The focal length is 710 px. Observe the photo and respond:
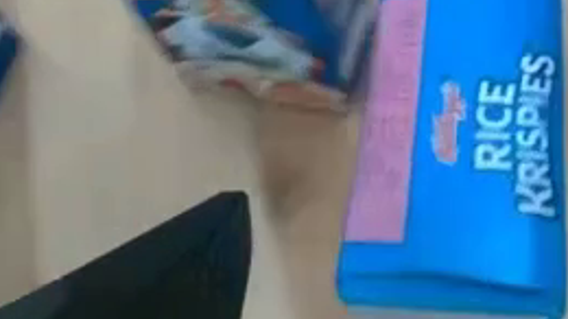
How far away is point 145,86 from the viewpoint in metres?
0.31

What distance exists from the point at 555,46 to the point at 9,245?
0.748 ft

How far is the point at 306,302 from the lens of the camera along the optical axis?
250mm

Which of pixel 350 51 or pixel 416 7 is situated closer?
pixel 416 7

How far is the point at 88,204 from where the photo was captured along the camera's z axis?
289 mm

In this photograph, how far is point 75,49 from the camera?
0.32 metres

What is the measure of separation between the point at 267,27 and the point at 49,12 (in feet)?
0.47

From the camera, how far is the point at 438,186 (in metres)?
0.12

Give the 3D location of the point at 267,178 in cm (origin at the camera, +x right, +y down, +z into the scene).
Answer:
(-0.5, 0.7, 27.4)

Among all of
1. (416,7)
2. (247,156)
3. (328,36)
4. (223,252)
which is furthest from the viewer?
(247,156)

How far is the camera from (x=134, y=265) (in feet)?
0.27

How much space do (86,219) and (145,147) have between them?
0.03 meters

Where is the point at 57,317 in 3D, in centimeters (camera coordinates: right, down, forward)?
(-2.1, 1.5, 7.2)

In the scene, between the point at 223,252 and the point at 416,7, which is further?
the point at 416,7

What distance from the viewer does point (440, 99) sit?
130mm

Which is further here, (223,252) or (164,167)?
(164,167)

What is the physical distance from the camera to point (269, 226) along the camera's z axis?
266 millimetres

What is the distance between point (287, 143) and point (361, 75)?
0.04m

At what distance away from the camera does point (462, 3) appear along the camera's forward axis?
0.452ft

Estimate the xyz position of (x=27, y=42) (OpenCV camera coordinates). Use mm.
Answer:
(-111, -52, 330)

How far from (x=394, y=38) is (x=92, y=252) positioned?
177 mm

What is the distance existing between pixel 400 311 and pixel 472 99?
1.61 inches

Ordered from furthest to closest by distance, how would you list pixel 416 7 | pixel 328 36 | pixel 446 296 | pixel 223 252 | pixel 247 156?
pixel 247 156
pixel 328 36
pixel 416 7
pixel 446 296
pixel 223 252
